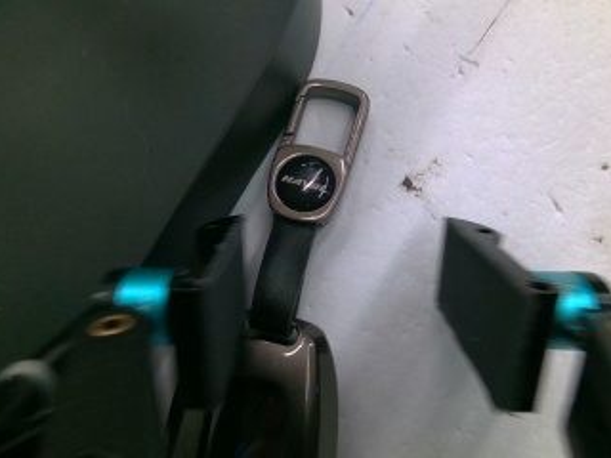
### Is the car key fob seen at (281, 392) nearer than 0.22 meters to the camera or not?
Yes.

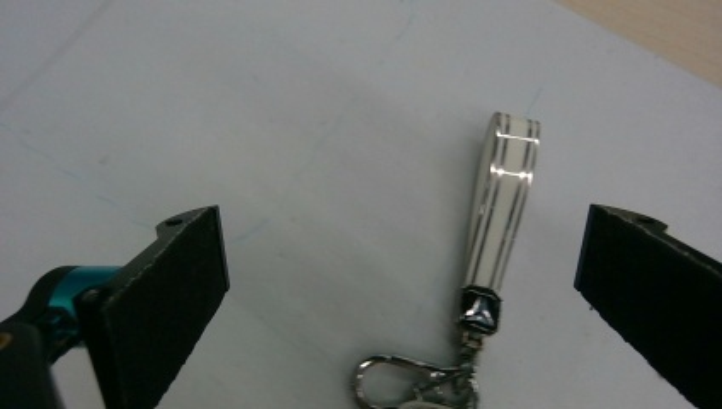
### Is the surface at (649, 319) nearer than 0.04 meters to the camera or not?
No.

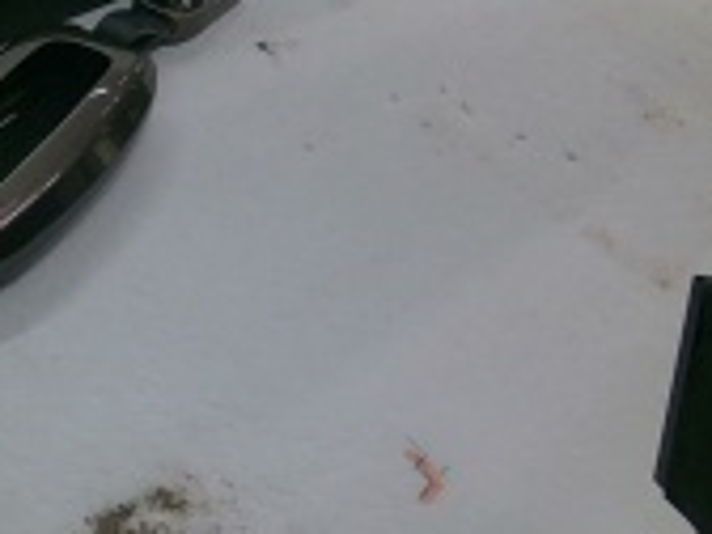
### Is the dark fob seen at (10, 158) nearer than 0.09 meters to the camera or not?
No.

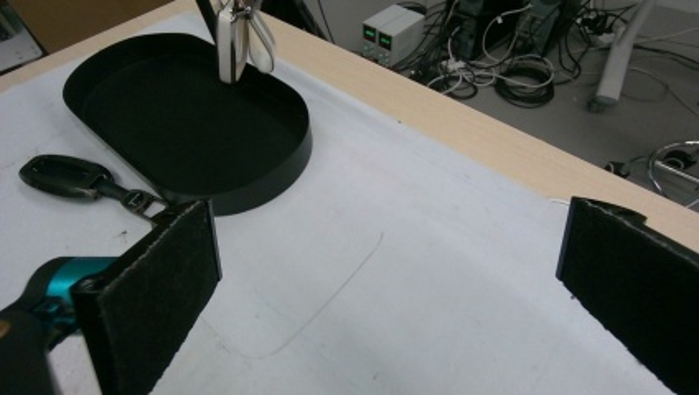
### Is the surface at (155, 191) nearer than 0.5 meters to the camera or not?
Yes.

